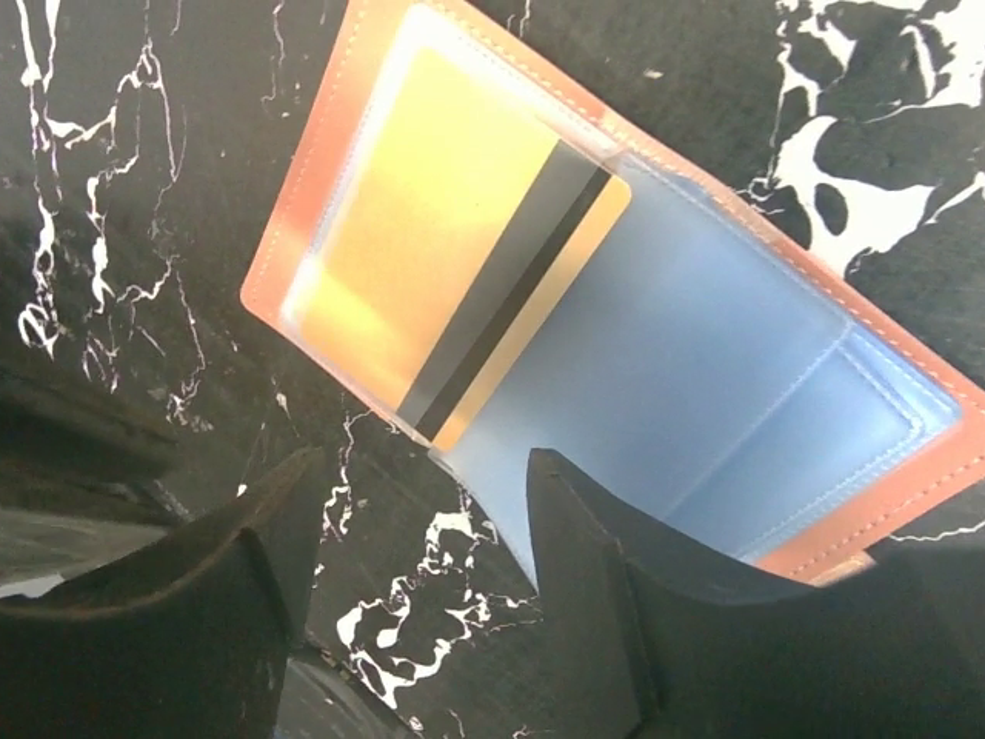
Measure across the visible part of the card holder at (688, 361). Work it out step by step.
Real size ≈ 10.1 cm
Opposite edges: (475, 496), (721, 184)
Apparent size = sqrt((721 - 475)^2 + (496 - 184)^2) = 397 px
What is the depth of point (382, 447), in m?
0.215
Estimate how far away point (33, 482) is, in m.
0.100
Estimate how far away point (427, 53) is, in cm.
15.2
